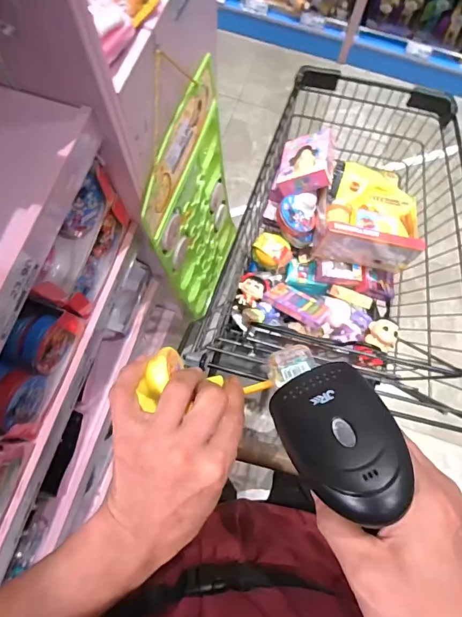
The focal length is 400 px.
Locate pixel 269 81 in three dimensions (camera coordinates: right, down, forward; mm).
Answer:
(152, -899, 1604)

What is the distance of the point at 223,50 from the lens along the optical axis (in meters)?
1.658

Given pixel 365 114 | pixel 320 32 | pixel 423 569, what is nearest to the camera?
pixel 423 569

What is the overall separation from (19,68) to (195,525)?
1.658 ft

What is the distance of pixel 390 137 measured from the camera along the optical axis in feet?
3.005

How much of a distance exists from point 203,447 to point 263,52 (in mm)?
1712

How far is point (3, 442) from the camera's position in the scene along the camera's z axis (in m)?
0.556

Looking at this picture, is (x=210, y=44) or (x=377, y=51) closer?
(x=210, y=44)

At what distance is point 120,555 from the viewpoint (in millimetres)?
267

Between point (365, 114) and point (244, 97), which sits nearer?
point (365, 114)

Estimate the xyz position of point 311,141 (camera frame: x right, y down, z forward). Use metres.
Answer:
(0.179, -0.372, 0.900)

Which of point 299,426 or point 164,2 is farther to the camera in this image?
point 164,2

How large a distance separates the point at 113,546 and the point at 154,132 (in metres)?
0.531

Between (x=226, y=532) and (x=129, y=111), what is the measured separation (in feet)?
1.684

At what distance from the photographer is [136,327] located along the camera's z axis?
0.980 meters

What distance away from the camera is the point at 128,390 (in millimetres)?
283

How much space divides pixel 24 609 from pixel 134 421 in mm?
129

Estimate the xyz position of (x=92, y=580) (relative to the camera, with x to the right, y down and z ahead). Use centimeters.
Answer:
(-9.0, 17.6, 26.2)

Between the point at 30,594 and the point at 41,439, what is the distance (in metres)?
0.421

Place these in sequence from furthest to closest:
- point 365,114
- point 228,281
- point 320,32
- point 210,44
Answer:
point 320,32 > point 228,281 > point 365,114 > point 210,44

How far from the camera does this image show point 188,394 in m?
0.282

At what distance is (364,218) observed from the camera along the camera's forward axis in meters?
0.854

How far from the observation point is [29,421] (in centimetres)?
62.2
